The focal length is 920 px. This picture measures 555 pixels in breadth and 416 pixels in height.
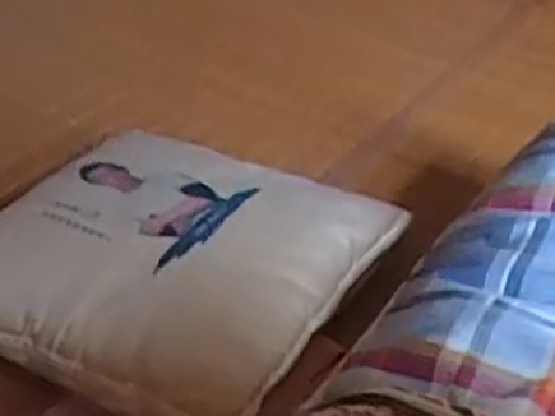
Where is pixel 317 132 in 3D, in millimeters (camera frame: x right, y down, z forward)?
(49, -94, 1134)

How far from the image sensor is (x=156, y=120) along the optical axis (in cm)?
142.7

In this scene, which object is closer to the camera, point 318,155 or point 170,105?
point 318,155

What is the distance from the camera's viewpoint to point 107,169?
903 mm

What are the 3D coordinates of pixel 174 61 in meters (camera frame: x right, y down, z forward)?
(-0.152, -0.214, 1.351)

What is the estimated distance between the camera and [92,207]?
2.778 feet

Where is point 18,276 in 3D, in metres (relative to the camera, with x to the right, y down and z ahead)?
(-0.225, 0.059, 0.802)

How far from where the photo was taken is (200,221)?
0.820 m

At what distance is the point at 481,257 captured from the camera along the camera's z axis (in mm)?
735

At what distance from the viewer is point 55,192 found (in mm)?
871

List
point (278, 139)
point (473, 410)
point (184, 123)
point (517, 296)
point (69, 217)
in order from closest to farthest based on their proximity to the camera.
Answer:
point (473, 410) < point (517, 296) < point (69, 217) < point (278, 139) < point (184, 123)

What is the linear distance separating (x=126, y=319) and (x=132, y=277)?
0.041 metres

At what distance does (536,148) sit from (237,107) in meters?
0.517

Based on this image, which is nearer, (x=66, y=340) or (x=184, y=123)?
(x=66, y=340)

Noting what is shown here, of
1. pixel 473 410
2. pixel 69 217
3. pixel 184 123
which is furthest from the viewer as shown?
pixel 184 123

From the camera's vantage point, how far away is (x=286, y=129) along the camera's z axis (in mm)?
1150

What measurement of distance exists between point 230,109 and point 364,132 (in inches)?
9.96

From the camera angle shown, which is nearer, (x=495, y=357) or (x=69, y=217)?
(x=495, y=357)

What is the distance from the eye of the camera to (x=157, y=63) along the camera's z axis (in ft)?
4.532

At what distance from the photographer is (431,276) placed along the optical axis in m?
0.731

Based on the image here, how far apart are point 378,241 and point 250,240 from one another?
0.464 ft

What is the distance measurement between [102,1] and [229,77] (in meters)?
0.253

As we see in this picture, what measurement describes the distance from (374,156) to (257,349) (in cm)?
44.7
